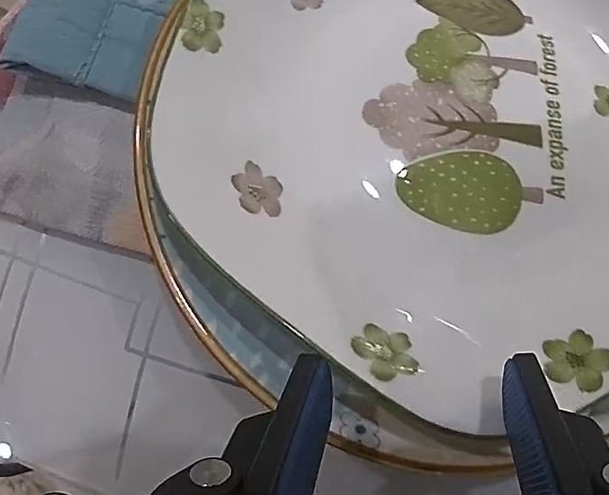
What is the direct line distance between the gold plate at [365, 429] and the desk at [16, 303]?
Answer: 12 cm
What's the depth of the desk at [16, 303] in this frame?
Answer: 17 cm
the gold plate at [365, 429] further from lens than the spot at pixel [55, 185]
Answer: nope
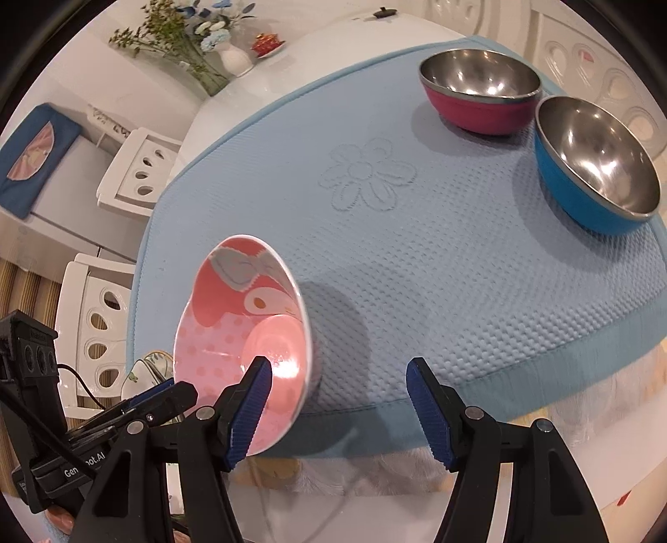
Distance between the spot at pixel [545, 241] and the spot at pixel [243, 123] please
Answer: 47 cm
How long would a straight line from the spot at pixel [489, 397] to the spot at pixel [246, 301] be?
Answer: 20 cm
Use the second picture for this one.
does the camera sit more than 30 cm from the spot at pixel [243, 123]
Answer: yep
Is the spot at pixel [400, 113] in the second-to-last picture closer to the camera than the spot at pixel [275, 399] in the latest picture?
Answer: yep
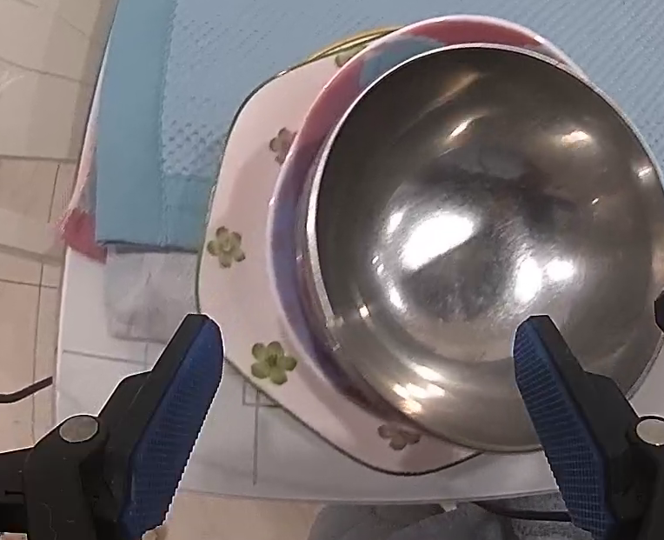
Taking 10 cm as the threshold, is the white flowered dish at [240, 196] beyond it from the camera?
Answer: yep
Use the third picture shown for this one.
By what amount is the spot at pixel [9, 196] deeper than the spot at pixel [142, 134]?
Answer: 74 cm
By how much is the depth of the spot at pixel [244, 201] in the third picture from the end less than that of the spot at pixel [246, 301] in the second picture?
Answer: 6 cm
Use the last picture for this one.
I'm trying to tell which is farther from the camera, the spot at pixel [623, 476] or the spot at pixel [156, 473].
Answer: the spot at pixel [156, 473]
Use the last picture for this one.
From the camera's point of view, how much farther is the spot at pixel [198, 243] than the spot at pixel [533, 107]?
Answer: 12 cm
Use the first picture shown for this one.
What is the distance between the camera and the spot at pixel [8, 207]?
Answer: 18 cm
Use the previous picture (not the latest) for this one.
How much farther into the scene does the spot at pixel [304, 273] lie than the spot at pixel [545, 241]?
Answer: 8 cm
